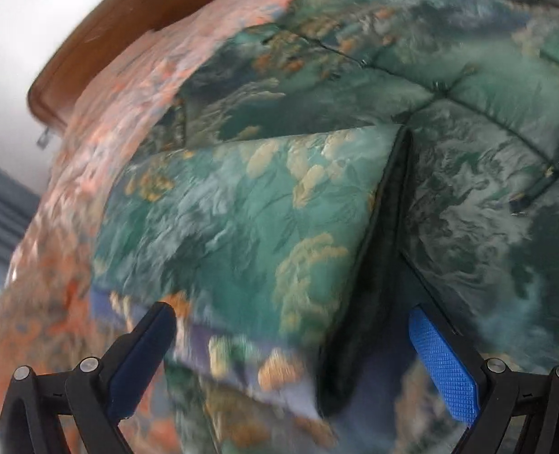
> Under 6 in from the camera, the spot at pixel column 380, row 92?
no
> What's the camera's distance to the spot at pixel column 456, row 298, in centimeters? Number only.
11.2
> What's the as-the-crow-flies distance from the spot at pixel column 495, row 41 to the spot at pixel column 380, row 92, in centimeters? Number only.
15.2
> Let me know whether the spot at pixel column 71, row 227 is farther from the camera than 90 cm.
no
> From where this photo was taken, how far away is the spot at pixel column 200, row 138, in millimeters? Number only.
336
